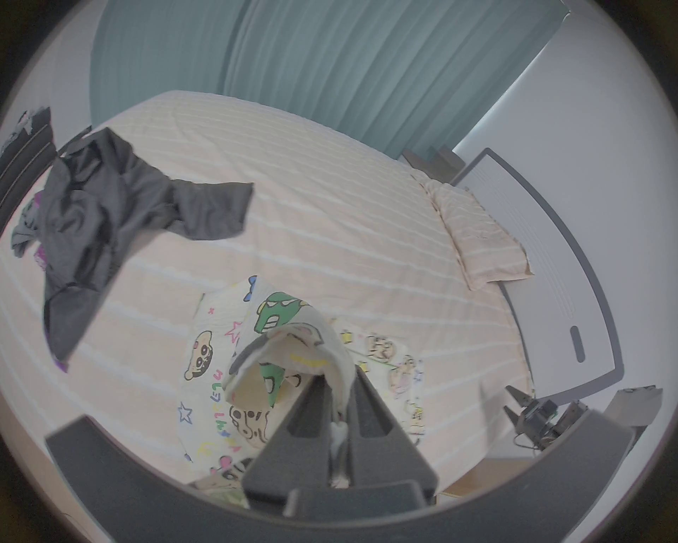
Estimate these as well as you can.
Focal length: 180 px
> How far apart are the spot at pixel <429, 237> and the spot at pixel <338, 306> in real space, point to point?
49.0 cm
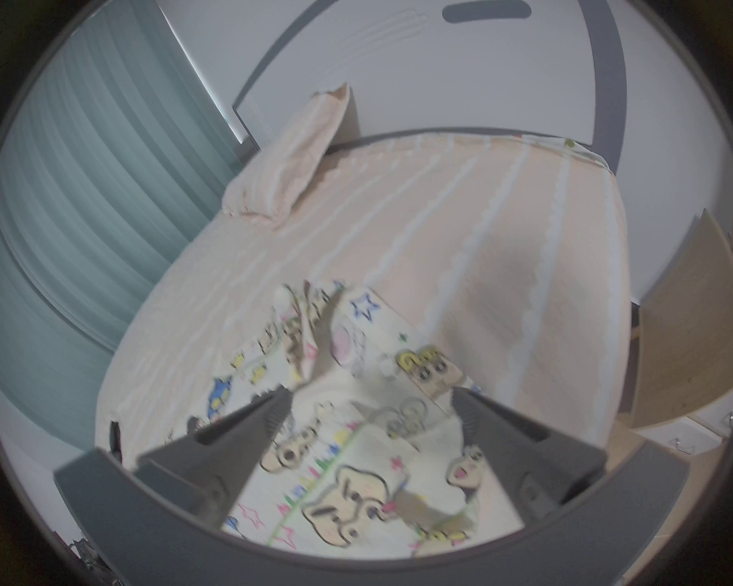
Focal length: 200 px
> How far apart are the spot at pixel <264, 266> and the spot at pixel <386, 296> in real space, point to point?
22.8 cm
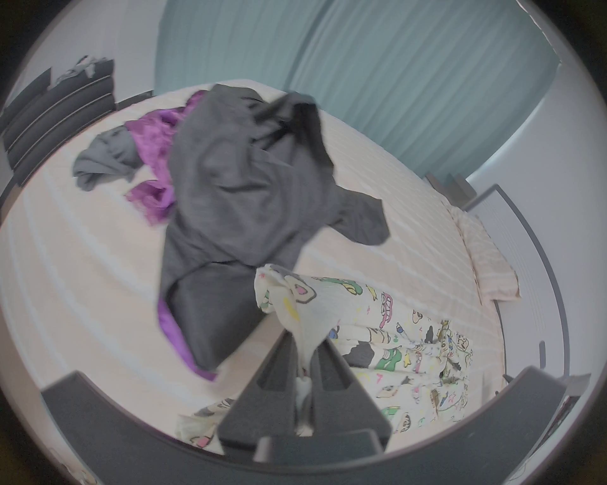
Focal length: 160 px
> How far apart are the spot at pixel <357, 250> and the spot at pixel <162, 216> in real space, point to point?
31.7 cm
